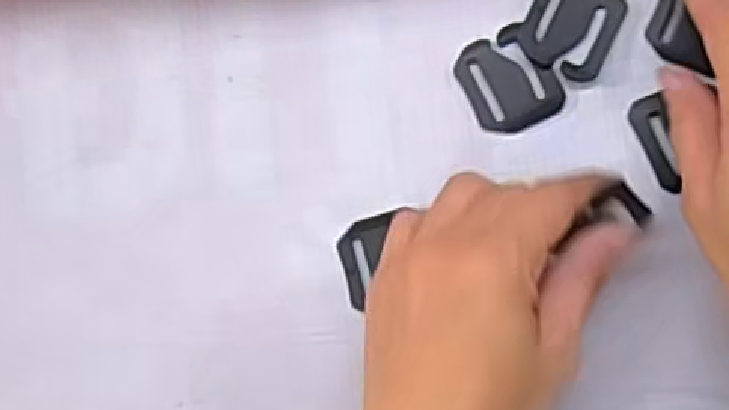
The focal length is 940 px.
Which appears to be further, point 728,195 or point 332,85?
point 332,85

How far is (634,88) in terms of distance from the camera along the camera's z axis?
36.5 cm

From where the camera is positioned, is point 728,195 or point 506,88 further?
point 506,88

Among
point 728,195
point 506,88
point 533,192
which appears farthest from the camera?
point 506,88

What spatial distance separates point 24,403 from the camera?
0.399 meters

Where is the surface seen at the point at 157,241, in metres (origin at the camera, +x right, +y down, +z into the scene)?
(-0.085, 0.015, 0.387)

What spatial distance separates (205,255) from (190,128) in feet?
0.171

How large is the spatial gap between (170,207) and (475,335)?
0.152 meters

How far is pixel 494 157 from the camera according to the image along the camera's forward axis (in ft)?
1.220

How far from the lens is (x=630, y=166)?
366 mm

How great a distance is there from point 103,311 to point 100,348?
16 mm

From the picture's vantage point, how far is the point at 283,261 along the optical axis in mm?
380

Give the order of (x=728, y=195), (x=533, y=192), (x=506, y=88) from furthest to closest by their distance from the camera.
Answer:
(x=506, y=88) → (x=533, y=192) → (x=728, y=195)

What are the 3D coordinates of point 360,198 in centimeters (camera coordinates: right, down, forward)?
(-0.2, -0.3, 37.6)

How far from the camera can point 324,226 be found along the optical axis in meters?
0.378

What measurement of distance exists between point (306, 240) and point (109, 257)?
0.274 ft

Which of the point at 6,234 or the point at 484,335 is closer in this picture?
the point at 484,335

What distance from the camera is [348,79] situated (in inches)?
14.88

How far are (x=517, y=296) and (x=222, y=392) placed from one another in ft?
0.473

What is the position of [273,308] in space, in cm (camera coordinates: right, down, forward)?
(-3.7, 4.1, 37.9)

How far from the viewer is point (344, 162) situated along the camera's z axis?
37.8 centimetres

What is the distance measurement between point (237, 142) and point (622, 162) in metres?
0.154

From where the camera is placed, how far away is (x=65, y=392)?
0.396m
